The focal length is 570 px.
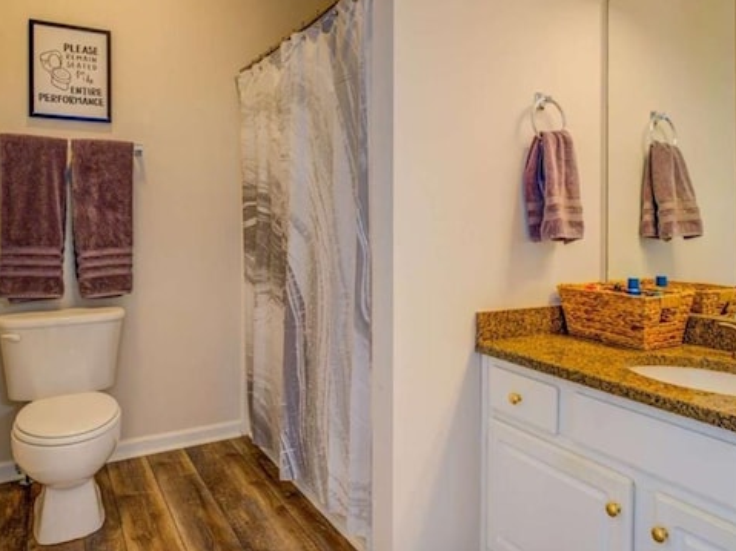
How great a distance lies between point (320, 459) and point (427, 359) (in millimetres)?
729

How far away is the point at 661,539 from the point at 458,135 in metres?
1.12

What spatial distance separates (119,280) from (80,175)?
50cm

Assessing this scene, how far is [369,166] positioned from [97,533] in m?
1.66

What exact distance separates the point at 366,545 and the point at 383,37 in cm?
161

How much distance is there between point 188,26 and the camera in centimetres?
284

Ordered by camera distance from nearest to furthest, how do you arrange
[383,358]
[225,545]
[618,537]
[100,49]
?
[618,537] < [383,358] < [225,545] < [100,49]

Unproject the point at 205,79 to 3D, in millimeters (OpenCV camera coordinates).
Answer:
(-827, -999, 2893)

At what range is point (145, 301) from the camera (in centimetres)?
281

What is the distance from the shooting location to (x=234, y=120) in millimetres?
2974

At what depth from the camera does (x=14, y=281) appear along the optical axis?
2.43 metres

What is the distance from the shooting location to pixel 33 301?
2539 millimetres

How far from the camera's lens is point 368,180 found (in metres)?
1.80

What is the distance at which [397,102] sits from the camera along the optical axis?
1.56 m

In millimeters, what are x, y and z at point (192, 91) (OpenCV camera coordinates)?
(-881, -927, 2865)

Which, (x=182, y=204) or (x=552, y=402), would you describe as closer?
(x=552, y=402)

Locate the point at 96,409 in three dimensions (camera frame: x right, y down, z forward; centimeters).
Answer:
(-104, 51, 219)

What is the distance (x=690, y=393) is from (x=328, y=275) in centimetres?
119

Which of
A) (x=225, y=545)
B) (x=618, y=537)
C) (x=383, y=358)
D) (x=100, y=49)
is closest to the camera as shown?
(x=618, y=537)

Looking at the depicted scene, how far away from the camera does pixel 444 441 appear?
1.70 m

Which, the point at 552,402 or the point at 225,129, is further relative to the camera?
the point at 225,129

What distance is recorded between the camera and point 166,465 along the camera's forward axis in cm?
270

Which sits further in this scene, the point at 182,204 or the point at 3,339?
the point at 182,204
